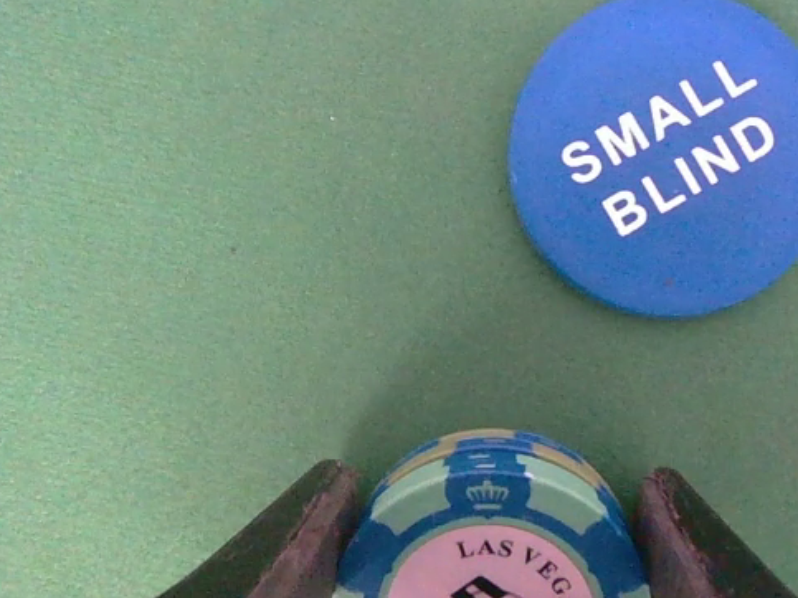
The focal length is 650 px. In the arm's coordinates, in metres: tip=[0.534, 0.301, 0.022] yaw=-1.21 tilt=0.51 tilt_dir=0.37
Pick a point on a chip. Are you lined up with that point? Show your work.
Chip: at (488, 559)
Going straight down, the gripper lands at: (498, 502)
Error right in the image ≈ -0.001 m
Error up in the image ≈ -0.001 m
Image right, in the arm's axes = (cos(yaw), sin(yaw)) = (cos(-1.21), sin(-1.21)) = (0.353, -0.936)
Image up, in the arm's axes = (-sin(yaw), cos(yaw)) = (0.936, 0.353)
Move = error right * image right + error up * image up = -0.001 * (0.353, -0.936) + (-0.001) * (0.936, 0.353) = (-0.001, 0.001) m
Target = tip + move = (0.534, 0.301) + (-0.001, 0.001) = (0.533, 0.302) m
Length of the move = sqrt((-0.001)^2 + 0.001^2) = 0.001 m
Lined up (within 0.02 m)? 0.001 < 0.02, so yes
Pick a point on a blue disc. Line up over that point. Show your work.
Blue disc: at (673, 141)
Going straight down, the gripper lands at: (498, 502)
Error right in the image ≈ 0.025 m
Error up in the image ≈ 0.054 m
Image right, in the arm's axes = (cos(yaw), sin(yaw)) = (cos(-1.21), sin(-1.21)) = (0.353, -0.936)
Image up, in the arm's axes = (-sin(yaw), cos(yaw)) = (0.936, 0.353)
Move = error right * image right + error up * image up = 0.025 * (0.353, -0.936) + 0.054 * (0.936, 0.353) = (0.059, -0.004) m
Target = tip + move = (0.534, 0.301) + (0.059, -0.004) = (0.593, 0.297) m
Length of the move = sqrt(0.059^2 + (-0.004)^2) = 0.059 m
Lined up to begin with (within 0.02 m)? 0.059 >= 0.02, so no
